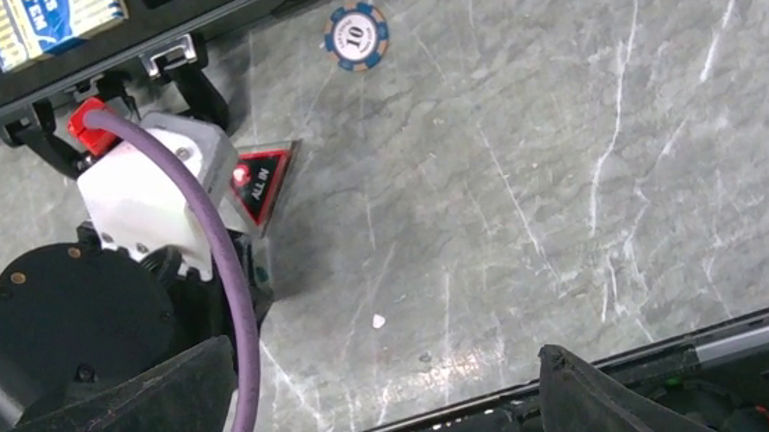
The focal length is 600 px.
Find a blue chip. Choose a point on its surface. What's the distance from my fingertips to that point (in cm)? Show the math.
Where the fingertips would meet: at (380, 355), depth: about 14.9 cm
Blue chip: at (357, 25), depth: about 36.7 cm
Forward = object depth - fingertip depth = 36.7 - 14.9 = 21.8 cm
Right of the fingertips: about -2.3 cm
Down from the fingertips: about -17.3 cm
Total distance = sqrt(forward^2 + right^2 + down^2) = sqrt(21.8^2 + (-2.3)^2 + (-17.3)^2) = 27.9 cm
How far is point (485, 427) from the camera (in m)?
0.412
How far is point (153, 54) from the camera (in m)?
0.351
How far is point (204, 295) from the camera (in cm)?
28.6
